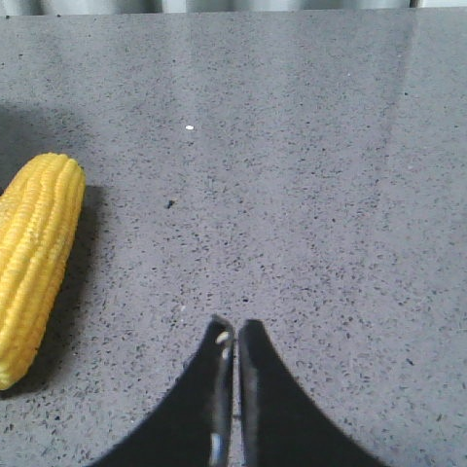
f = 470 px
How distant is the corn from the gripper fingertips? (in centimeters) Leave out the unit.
15.9

